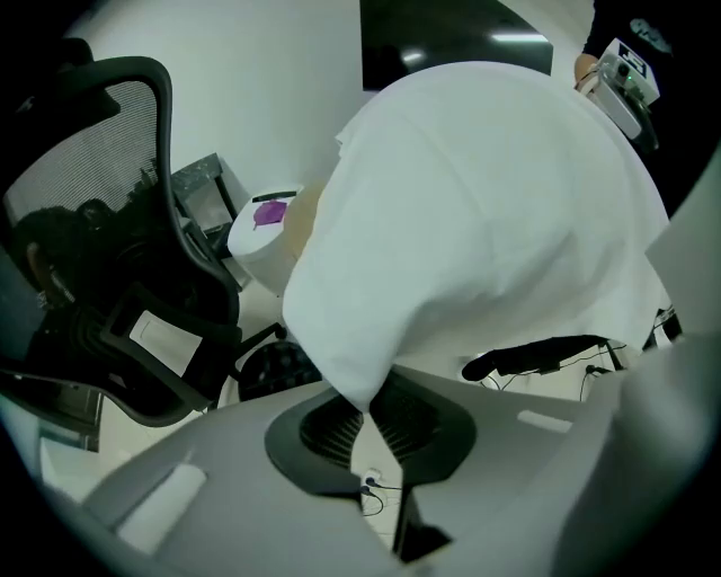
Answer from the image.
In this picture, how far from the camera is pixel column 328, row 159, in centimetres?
~96.4 cm
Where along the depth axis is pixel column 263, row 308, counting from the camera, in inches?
~38.3 in
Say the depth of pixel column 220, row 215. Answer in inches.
~39.0 in
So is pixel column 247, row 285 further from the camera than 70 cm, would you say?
Yes
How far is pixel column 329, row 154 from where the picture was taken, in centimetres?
~94.5 cm
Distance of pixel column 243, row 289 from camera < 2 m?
Yes
